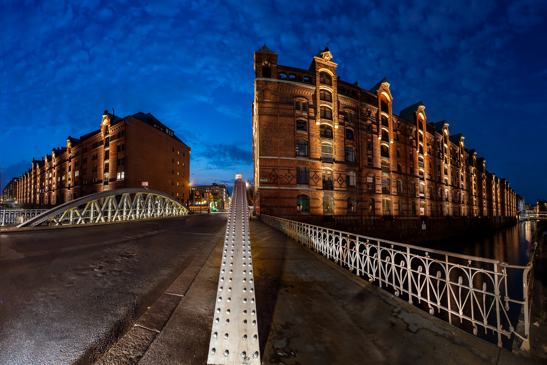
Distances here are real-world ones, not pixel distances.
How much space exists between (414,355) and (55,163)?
87237 millimetres

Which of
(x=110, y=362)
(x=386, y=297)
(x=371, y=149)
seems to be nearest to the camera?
(x=110, y=362)

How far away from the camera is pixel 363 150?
26828mm

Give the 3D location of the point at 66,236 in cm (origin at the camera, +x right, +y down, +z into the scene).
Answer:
(-1024, 266, 1101)

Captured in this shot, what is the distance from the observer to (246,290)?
2594mm

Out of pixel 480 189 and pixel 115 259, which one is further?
pixel 480 189

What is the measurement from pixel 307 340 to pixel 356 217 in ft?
79.1

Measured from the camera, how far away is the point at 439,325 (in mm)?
3299

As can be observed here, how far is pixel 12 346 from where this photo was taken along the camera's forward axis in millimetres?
2867

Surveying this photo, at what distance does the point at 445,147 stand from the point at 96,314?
52.4m

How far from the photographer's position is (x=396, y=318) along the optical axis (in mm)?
3486

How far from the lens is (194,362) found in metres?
2.43

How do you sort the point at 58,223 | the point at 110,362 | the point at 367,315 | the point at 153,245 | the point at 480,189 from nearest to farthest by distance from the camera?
the point at 110,362 < the point at 367,315 < the point at 153,245 < the point at 58,223 < the point at 480,189

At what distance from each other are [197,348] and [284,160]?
20727mm

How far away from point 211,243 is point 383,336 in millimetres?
7607

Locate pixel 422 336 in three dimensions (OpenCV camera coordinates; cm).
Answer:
(202, 208, 302)

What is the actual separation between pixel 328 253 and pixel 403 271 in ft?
24.6

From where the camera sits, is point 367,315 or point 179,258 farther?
point 179,258

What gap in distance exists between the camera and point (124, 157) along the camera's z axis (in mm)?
37750

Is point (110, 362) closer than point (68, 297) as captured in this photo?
Yes

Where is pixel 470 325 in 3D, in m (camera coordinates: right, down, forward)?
(7.62, 5.54, 8.62)

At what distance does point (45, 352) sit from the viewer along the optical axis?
2.76 m

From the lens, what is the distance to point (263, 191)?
22.5 m
